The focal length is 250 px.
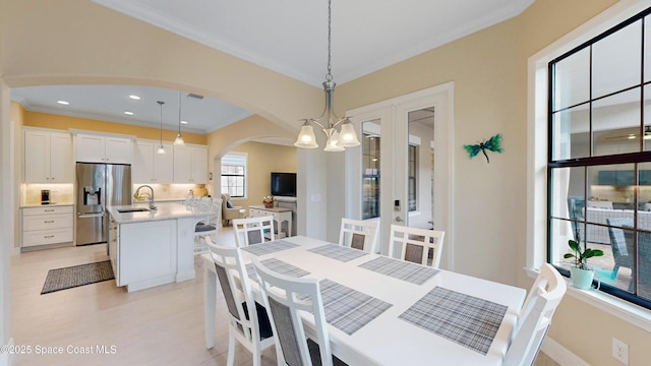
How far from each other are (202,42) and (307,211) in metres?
2.49

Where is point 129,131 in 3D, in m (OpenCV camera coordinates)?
(-4.86, -1.28, 6.10)

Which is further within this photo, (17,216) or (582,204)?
(17,216)

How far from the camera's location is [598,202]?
174 centimetres

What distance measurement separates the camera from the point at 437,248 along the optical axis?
1905 mm

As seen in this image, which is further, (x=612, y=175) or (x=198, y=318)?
(x=198, y=318)

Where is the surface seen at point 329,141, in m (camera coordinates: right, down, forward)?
(0.03, -0.32, 1.90)

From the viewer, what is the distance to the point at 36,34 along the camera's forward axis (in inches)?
73.8

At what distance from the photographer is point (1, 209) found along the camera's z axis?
1.79 meters

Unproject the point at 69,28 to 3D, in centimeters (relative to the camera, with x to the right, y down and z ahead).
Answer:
(-208, -125, 200)

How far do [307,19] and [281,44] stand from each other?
1.82ft

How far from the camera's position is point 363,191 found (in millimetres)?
3619

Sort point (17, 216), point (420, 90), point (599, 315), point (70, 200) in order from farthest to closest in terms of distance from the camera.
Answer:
point (70, 200) → point (17, 216) → point (420, 90) → point (599, 315)

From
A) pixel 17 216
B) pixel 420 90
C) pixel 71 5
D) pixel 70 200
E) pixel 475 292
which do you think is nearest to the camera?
pixel 475 292

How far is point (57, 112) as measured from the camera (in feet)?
16.9

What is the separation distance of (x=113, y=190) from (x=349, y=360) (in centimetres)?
667

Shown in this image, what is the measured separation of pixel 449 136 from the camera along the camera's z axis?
262 cm

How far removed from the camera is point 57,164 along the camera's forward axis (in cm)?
510

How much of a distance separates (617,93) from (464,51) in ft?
4.18

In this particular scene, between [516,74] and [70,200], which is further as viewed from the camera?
[70,200]

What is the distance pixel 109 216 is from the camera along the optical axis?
13.2 ft

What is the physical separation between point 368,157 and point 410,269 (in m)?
2.10

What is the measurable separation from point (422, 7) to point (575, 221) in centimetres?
216
